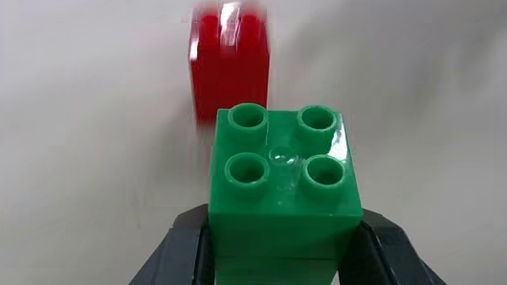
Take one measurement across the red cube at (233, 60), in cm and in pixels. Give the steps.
Physical size ≈ 3.4 cm
Edge pixels: (189, 65), (269, 56)
Size in pixels = sqrt((269 - 189)^2 + (65 - 56)^2) = 81 px
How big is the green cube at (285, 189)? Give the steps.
Physical size ≈ 3.8 cm
Edge pixels: (284, 258), (287, 111)
Size in pixels = sqrt((287 - 284)^2 + (258 - 111)^2) = 147 px
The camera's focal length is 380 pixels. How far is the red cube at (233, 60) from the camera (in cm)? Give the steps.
Depth = focal length * physical size / size in pixels = 380 * 3.4 / 81 = 16.0 cm
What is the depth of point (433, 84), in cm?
20.2
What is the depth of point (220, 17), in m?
0.160
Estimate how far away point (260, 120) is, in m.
0.095
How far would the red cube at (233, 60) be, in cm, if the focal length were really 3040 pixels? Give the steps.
Depth = focal length * physical size / size in pixels = 3040 * 3.4 / 81 = 127.6 cm
